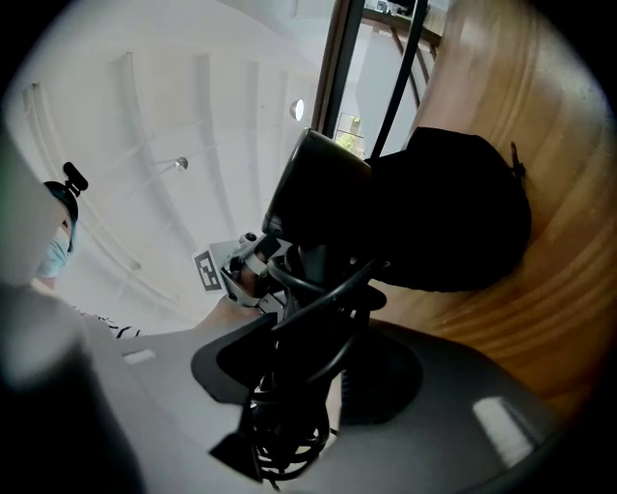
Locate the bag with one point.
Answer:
(453, 212)

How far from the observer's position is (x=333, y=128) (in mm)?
425

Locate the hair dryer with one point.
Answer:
(324, 198)

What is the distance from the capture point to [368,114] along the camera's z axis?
1.273 meters

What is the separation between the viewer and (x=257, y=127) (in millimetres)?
3314
